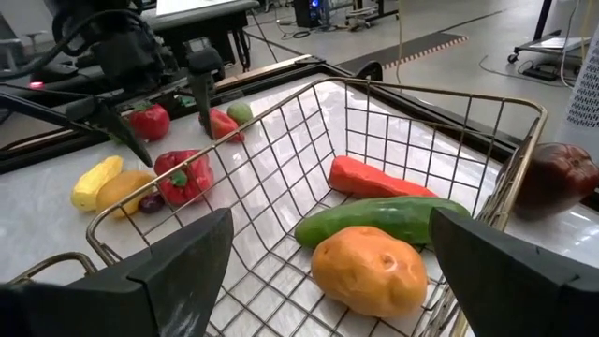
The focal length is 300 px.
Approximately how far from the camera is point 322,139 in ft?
1.582

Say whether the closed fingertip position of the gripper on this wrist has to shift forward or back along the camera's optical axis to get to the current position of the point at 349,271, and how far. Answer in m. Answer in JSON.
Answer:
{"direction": "forward", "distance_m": 0.117}

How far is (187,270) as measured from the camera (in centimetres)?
7.3

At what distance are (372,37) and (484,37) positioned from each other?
123.1 cm

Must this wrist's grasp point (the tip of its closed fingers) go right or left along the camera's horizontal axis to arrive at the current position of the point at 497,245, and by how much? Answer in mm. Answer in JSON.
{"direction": "right", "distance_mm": 38}

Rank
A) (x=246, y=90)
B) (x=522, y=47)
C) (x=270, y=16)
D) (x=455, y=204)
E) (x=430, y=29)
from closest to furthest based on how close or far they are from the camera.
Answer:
(x=455, y=204) < (x=246, y=90) < (x=522, y=47) < (x=430, y=29) < (x=270, y=16)

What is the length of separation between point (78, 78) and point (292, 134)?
675 mm

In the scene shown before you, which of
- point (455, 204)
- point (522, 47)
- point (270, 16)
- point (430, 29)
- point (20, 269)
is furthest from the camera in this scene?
point (270, 16)

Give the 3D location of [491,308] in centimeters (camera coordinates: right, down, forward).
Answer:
(4.8, 3.5, 7.6)

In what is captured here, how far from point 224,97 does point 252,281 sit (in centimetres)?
47.6

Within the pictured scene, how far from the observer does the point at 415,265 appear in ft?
0.734

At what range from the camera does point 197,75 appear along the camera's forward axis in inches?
14.30

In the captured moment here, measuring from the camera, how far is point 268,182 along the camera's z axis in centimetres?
41.4

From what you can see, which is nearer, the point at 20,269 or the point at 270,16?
the point at 20,269

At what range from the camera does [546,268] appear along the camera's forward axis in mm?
64

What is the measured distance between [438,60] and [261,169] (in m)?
3.041

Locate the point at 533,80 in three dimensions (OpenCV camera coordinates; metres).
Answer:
(1.769, -0.682, 2.298)

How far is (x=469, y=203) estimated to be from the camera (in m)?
0.327

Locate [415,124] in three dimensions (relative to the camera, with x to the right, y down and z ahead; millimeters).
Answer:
(176, -72, 476)

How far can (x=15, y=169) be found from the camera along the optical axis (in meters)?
0.564

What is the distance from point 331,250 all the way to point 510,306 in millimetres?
179

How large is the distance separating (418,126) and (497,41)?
3.411 metres

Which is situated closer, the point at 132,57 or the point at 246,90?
the point at 132,57

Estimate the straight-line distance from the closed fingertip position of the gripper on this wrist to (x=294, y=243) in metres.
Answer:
0.220

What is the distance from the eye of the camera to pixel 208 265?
0.085 m

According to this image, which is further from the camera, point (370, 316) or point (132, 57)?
point (132, 57)

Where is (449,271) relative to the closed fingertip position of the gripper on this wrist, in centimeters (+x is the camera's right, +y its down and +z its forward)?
(3.5, 1.3, -1.5)
